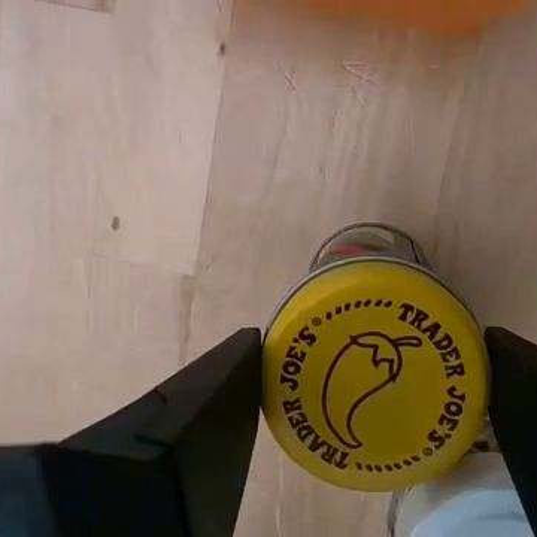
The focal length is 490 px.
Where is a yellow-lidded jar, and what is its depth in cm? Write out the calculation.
Position in the image: (375, 391)
Endpoints: (298, 282), (447, 470)
Span in the image = sqrt((447 - 298)^2 + (470 - 282)^2) = 240 px
Real span: about 4.9 cm
Depth = focal length * real span / span in the image = 490 * 4.9 / 240 = 10.0 cm
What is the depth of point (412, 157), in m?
0.190
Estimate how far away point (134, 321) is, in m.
0.213
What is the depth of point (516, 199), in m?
0.190
